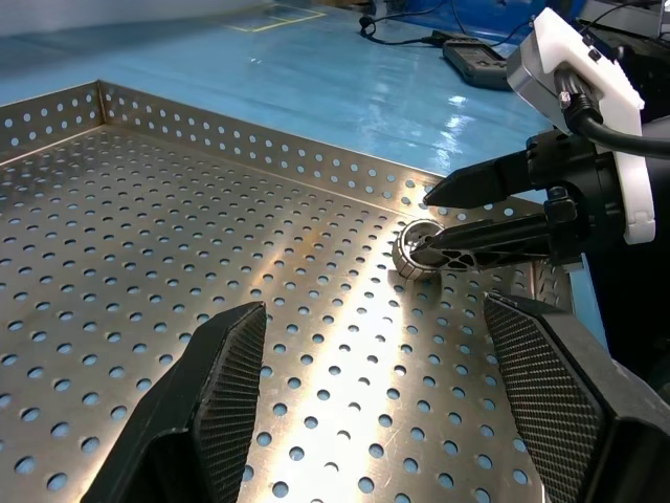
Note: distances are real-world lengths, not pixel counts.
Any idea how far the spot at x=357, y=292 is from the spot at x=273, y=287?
4.8 centimetres
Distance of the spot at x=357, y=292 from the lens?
23.7 centimetres
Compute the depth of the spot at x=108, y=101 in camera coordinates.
35.8 centimetres
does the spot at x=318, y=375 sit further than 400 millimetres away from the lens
no
